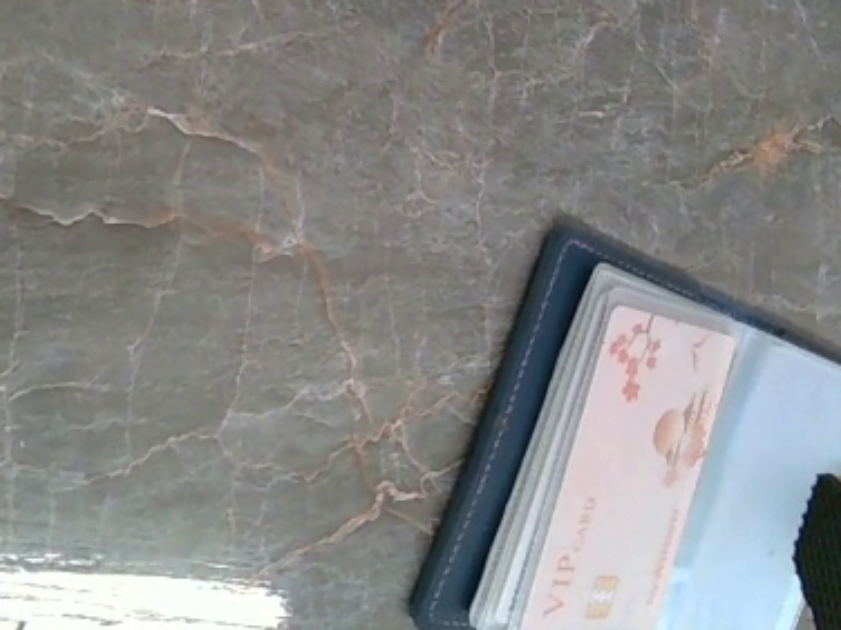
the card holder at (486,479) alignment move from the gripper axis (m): right 0.028, down 0.084
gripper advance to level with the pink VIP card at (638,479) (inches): 4.2
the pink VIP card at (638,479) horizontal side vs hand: right
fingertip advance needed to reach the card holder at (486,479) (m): 0.092
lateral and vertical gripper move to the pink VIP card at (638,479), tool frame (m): right 0.071, down 0.098
